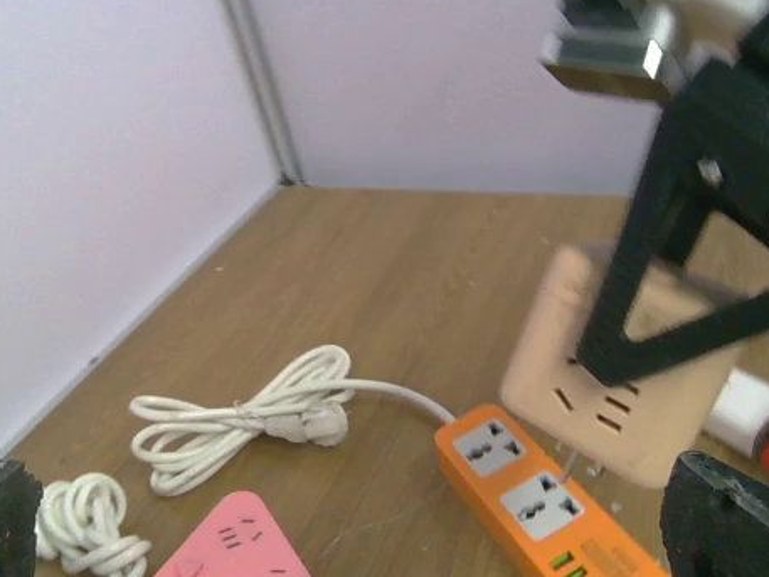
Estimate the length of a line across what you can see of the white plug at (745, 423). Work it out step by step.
Physical size ≈ 4.4 cm
Opposite edges: (733, 447), (766, 383)
Apparent size = √((766 − 733)² + (447 − 383)²) = 72 px
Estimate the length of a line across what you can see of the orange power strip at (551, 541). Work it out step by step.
Physical size ≈ 5.5 cm
Opposite edges: (518, 568), (598, 504)
Apparent size = √((598 − 518)² + (568 − 504)²) = 102 px
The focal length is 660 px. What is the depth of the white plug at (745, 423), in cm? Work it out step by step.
Depth = focal length × physical size / apparent size = 660 × 4.4 / 72 = 40.3 cm
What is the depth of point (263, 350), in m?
0.583
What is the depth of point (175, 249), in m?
0.745
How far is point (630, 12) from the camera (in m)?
0.201
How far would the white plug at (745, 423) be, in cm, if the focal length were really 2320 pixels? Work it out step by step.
Depth = focal length × physical size / apparent size = 2320 × 4.4 / 72 = 141.8 cm
